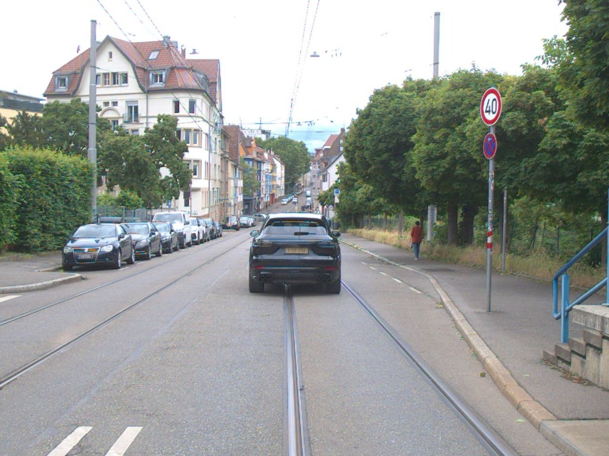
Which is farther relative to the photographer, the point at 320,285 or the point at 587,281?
the point at 587,281

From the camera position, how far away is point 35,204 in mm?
28939

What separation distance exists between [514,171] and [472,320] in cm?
662

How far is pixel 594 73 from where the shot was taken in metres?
10.8

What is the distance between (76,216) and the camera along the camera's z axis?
114 feet

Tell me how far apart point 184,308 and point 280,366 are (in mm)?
5835

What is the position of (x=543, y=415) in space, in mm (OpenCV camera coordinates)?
(1883, 1405, 6226)

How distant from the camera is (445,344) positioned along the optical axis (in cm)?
1048

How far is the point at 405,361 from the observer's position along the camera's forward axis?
9.04m

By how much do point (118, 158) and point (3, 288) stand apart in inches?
1754

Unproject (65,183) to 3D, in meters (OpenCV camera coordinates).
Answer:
(-9.84, -1.76, 32.40)

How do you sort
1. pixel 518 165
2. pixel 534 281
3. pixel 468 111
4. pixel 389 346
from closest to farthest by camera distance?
pixel 389 346 < pixel 518 165 < pixel 534 281 < pixel 468 111

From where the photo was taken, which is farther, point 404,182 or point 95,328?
point 404,182

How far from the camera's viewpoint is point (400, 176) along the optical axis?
1203 inches

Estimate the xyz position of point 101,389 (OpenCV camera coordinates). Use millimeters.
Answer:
(-1874, 1427, 7292)

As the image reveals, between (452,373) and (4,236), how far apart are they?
21.1 m

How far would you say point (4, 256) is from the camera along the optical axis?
88.3ft

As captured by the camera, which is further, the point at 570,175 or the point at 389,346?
the point at 570,175

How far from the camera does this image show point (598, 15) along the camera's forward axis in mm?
10115

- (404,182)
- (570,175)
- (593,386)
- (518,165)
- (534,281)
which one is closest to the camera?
(593,386)

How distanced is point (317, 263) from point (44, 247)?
711 inches

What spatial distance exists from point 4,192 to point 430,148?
46.1 ft

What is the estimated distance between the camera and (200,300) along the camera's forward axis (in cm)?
1545
